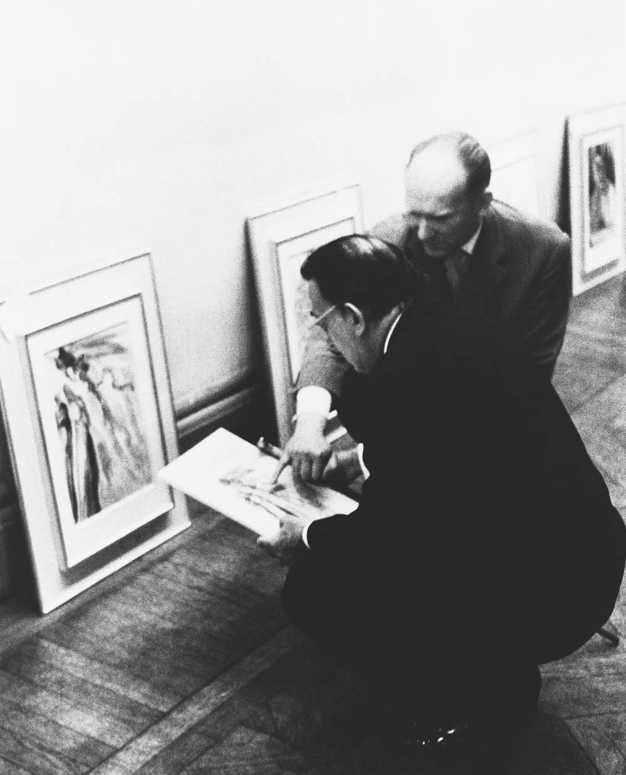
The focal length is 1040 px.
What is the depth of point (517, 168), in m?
4.67
